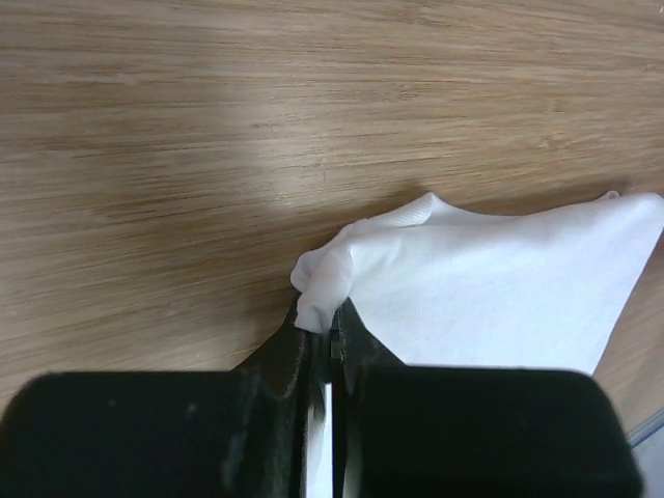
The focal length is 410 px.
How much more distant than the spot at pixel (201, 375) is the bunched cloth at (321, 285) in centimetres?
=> 9.6
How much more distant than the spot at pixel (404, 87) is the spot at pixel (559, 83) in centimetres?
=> 3.5
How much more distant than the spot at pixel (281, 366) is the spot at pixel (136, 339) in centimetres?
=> 4.5
